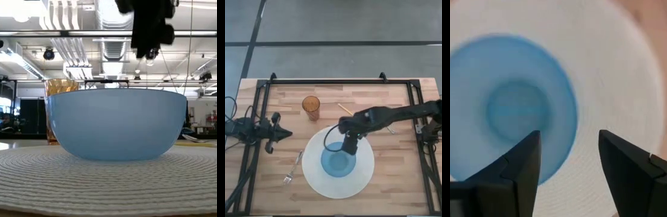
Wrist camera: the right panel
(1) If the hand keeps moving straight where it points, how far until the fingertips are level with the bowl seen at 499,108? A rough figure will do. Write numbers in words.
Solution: Seven inches
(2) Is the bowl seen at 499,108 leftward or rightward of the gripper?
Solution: Left
